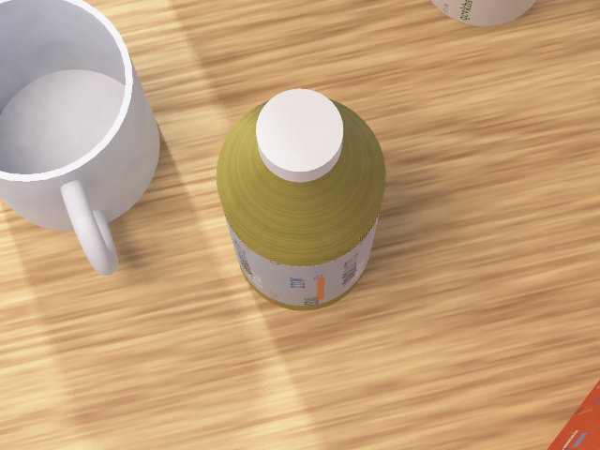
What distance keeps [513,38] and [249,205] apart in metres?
0.226

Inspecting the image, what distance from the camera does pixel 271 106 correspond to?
391mm

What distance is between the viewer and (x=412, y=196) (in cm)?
56.6

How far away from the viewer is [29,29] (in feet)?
1.729

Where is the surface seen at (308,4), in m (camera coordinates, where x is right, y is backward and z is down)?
(0.005, -0.592, -0.115)

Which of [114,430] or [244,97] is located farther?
[244,97]

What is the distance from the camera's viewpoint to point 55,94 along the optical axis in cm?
57.7

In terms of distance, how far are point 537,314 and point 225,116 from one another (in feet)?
0.606

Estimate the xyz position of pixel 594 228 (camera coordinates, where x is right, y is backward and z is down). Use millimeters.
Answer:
(146, -561, 2)

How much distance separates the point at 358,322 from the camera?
551mm

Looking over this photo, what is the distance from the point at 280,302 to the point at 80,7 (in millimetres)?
164

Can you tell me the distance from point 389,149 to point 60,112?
16.8 centimetres

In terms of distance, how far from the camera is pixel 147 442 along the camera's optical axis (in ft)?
1.766

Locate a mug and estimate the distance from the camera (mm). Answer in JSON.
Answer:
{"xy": [67, 119], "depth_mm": 573}

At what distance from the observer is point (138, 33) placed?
589 mm

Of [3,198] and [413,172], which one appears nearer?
[3,198]

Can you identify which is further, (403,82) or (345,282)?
(403,82)

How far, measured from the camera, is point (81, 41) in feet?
1.775
